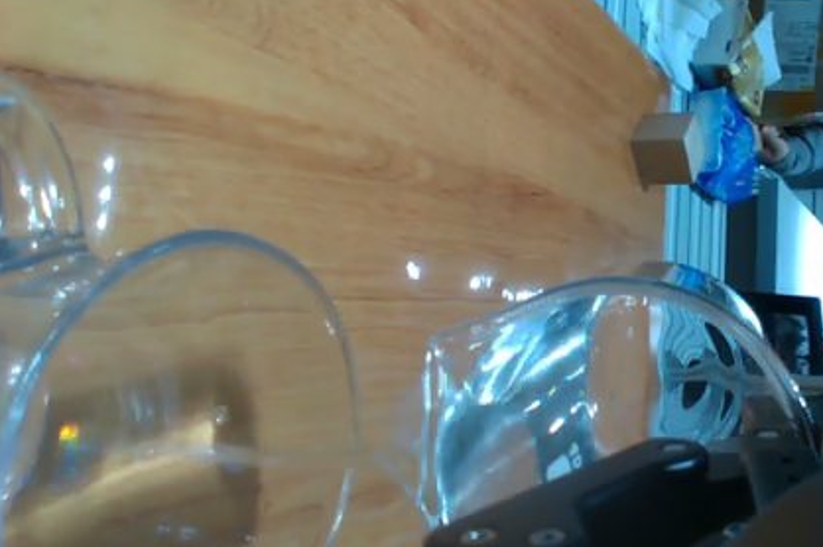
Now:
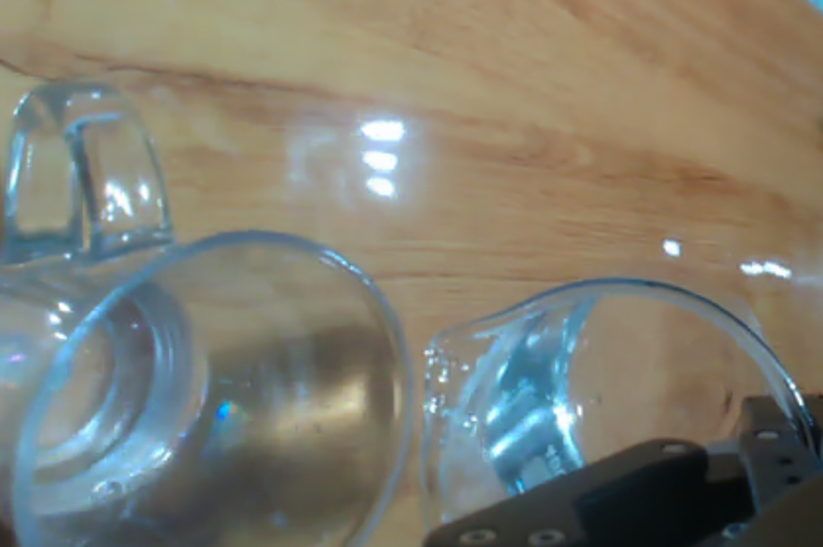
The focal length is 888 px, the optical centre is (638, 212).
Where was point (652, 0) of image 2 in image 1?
[483, 14]
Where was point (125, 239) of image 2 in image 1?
[34, 246]
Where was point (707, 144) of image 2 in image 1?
[532, 160]
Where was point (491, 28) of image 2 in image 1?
[335, 33]
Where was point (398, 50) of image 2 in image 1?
[243, 51]
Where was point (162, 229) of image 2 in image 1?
[72, 235]
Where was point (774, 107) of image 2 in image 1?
[588, 125]
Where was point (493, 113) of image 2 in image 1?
[336, 122]
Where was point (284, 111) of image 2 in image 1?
[122, 113]
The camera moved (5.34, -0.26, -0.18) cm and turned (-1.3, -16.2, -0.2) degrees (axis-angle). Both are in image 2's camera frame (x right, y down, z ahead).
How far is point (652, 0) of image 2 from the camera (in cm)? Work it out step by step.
Match in image 1: (483, 14)
Lens distortion: small
Corrected for the turn = (483, 14) rotated by (1.3, 16.2, 0.2) degrees = (737, -6)
Parallax in x = 737 - 652 = 85 px
Pixels from centre = 737 - 638 = 99 px
Depth = (focal length · move right - pixels from centre · move ahead) / parallax = (888 · 5.34 - 99 · (-0.18)) / 85 = (4741.92 - (-17.82)) / 85 = 4759.74 / 85 = 56.0 cm
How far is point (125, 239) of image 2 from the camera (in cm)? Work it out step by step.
Match in image 1: (34, 246)
Lens distortion: small
Corrected for the turn = (34, 246) rotated by (1.3, 16.2, 0.2) degrees = (349, 221)
Parallax in x = 349 - 125 = 224 px
Pixels from centre = 349 - 638 = -289 px
Depth = (focal length · move right - pixels from centre · move ahead) / parallax = (888 · 5.34 - (-289) · (-0.18)) / 224 = (4741.92 - 52.02) / 224 = 4689.9 / 224 = 20.9 cm
